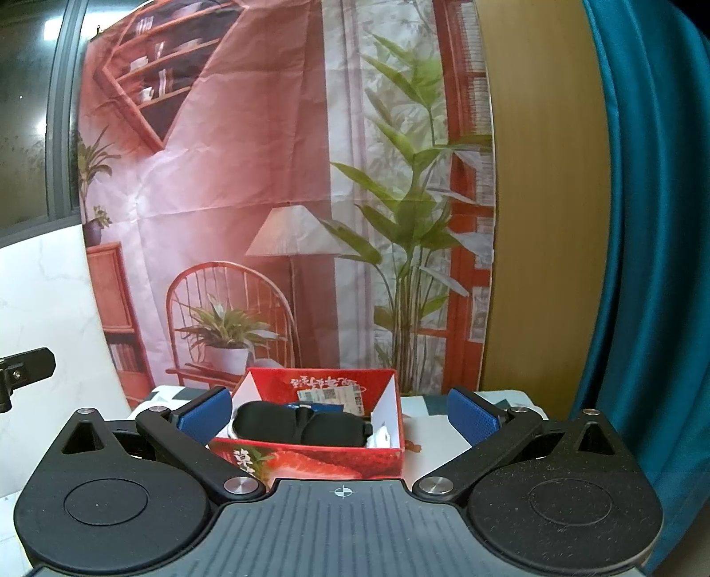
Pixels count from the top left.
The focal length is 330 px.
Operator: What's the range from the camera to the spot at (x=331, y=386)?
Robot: 26.3 inches
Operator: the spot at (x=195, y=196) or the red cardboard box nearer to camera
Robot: The red cardboard box
